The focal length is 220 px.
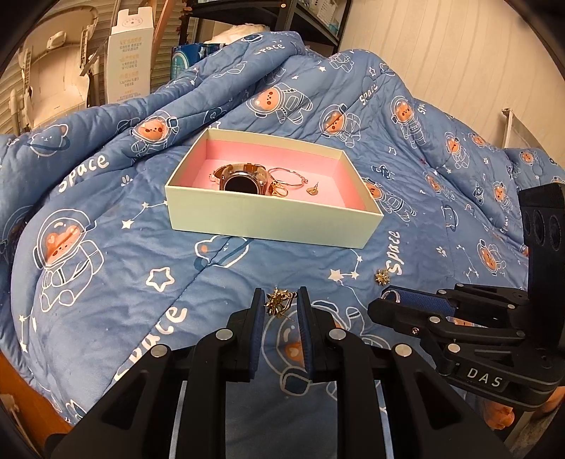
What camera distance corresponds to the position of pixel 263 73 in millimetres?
321

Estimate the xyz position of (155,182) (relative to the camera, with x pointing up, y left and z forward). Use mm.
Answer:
(65, 149, 218)

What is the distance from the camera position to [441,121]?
1.380ft

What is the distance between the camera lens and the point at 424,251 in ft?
0.808

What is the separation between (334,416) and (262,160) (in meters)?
0.306

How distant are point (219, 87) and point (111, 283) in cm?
31.9

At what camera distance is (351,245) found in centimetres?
21.9

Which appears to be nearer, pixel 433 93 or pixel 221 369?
pixel 221 369

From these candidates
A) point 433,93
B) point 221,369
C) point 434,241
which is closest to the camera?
point 221,369

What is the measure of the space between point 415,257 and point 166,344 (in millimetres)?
272

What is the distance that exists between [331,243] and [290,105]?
263 millimetres

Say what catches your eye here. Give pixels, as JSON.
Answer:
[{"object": "gold flower earring", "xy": [279, 303]}]

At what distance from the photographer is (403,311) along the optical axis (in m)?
0.114

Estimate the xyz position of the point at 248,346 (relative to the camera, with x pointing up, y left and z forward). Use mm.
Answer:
(-42, 13, 76)

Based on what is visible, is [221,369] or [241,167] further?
[241,167]

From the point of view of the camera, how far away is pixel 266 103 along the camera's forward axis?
315mm

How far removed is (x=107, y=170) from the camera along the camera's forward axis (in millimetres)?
187

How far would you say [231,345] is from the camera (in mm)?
75
